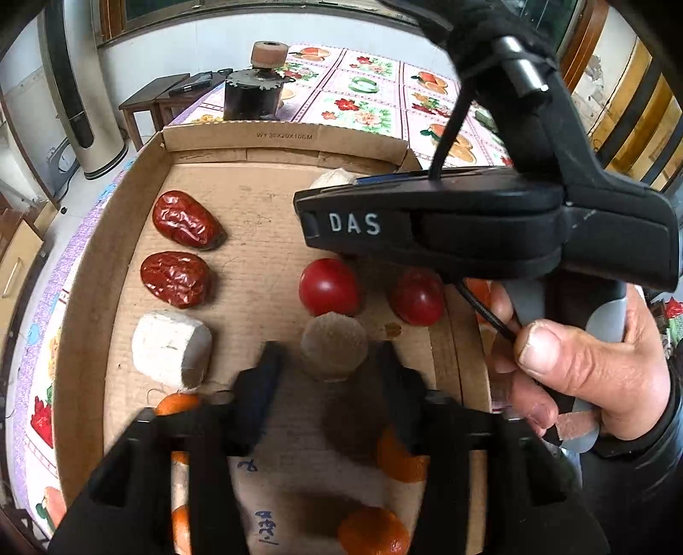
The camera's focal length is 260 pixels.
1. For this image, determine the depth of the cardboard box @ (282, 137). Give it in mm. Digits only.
176
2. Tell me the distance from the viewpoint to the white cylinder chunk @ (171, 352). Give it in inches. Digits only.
3.5
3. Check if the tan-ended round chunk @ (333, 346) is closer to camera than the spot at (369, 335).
yes
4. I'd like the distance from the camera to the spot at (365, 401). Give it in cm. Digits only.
12.4
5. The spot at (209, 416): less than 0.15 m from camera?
yes
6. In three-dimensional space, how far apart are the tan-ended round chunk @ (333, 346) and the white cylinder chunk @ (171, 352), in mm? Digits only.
69
